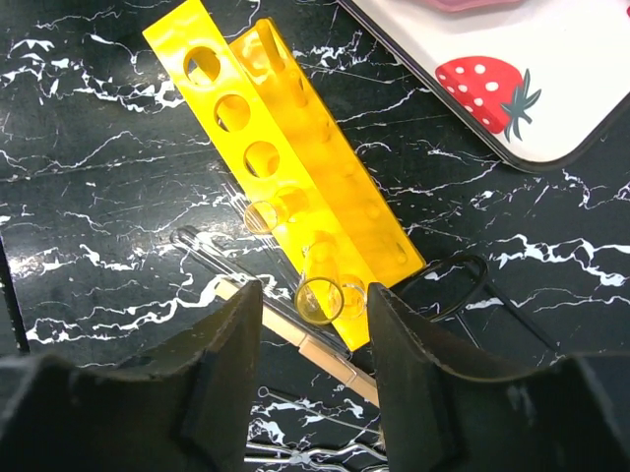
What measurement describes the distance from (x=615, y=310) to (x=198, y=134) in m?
0.384

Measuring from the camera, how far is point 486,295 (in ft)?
1.079

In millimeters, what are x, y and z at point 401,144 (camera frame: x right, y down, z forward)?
(67, -78, 314)

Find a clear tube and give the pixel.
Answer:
(320, 299)

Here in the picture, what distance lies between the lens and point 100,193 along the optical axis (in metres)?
0.326

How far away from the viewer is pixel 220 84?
0.223m

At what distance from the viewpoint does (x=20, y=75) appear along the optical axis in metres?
0.315

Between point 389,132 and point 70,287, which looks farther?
point 70,287

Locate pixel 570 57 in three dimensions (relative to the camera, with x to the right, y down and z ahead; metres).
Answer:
(0.196, -0.142, 0.297)

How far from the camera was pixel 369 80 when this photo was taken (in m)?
0.308

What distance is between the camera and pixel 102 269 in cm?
33.5

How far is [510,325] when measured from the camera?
1.087ft

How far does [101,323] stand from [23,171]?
146 millimetres

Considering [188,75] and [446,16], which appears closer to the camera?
[188,75]

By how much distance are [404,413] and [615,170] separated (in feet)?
1.087

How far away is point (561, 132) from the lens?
300 millimetres

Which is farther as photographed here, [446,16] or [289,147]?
[446,16]

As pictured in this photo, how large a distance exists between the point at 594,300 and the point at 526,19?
23.7 centimetres
